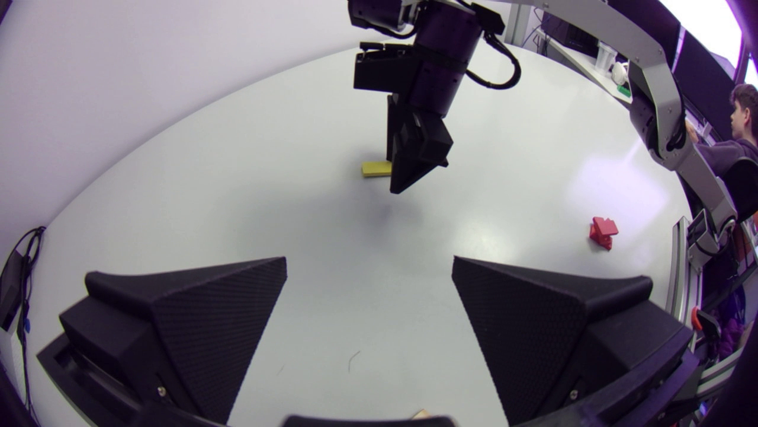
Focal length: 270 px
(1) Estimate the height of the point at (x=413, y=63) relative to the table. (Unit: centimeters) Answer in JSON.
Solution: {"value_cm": 15.2}
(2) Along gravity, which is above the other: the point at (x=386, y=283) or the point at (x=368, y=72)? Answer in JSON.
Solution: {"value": "point at (x=368, y=72)"}
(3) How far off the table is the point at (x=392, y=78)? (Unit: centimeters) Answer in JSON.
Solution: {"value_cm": 13.6}
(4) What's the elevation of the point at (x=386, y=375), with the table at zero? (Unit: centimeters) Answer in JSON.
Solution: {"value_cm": 0.0}
